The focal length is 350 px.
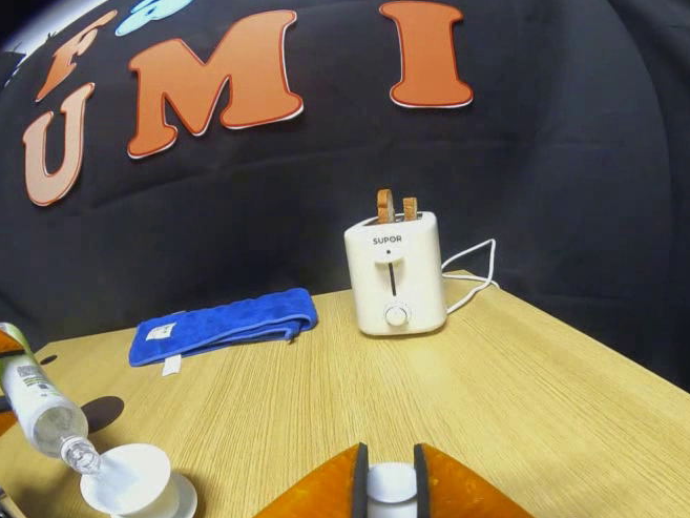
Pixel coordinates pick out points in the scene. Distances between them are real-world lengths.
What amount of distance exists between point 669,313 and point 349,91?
77.5cm

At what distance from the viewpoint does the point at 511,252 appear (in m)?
0.683

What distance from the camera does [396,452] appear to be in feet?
0.703

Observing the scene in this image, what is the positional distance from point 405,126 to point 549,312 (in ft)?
1.771

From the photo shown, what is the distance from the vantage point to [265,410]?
30.7 centimetres

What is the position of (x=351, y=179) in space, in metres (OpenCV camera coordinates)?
(0.009, -0.173, 0.624)

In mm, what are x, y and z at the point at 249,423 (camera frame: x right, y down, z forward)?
(-100, 179, 284)

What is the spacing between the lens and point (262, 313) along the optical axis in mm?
555

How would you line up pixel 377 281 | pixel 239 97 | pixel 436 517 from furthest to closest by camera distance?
pixel 239 97 → pixel 377 281 → pixel 436 517

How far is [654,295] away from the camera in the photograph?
0.424 meters

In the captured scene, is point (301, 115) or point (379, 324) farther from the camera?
point (301, 115)

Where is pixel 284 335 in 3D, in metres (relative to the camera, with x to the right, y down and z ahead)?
(-0.097, 0.133, 0.505)

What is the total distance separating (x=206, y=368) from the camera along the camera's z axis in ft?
1.415

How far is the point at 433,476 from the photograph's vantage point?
0.093 m

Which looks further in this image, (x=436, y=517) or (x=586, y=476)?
(x=586, y=476)

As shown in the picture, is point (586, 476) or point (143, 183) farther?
point (143, 183)

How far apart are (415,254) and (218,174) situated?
42.1 cm

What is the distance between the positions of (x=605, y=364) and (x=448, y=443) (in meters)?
0.202

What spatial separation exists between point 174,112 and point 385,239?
520 mm

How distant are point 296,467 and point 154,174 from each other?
2.079 ft

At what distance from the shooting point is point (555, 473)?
0.480 feet

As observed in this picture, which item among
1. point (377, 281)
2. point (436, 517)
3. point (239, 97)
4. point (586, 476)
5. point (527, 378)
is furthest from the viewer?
point (239, 97)

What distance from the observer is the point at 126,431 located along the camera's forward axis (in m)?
0.271
